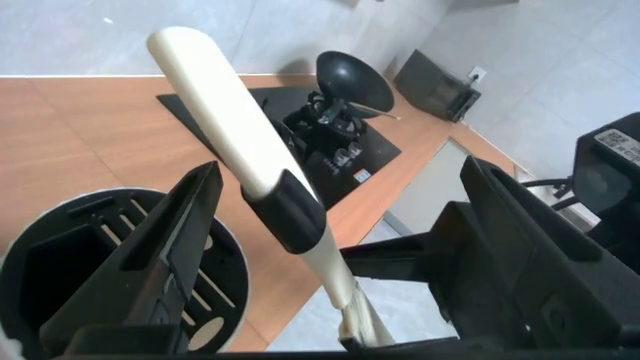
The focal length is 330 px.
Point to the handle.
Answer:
(209, 90)

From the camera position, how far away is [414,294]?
1.603 meters

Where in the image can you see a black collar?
[287, 208]

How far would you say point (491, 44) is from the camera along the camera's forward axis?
1662 mm

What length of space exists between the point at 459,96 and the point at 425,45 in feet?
1.212

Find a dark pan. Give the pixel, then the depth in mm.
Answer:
(354, 81), 1187 mm

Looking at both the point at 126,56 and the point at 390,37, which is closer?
the point at 126,56

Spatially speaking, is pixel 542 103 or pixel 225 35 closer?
pixel 225 35

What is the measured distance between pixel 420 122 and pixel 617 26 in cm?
90.7

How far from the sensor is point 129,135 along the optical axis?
0.593 meters

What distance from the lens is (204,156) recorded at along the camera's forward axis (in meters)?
0.641

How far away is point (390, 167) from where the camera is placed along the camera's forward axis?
1.028 m

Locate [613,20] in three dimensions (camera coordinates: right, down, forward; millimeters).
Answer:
(1264, -704, 1400)

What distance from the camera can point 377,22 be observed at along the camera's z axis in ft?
4.366

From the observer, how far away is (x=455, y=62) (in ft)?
5.844

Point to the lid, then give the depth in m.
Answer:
[61, 253], 0.196 m

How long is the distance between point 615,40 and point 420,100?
0.840 metres

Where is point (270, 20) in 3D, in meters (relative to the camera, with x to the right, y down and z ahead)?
(-0.136, -0.442, 0.882)

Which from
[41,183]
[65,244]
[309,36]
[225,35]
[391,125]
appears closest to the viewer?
[65,244]

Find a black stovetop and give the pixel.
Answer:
(270, 110)

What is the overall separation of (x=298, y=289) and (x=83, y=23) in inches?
23.63

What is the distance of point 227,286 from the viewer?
0.239 metres
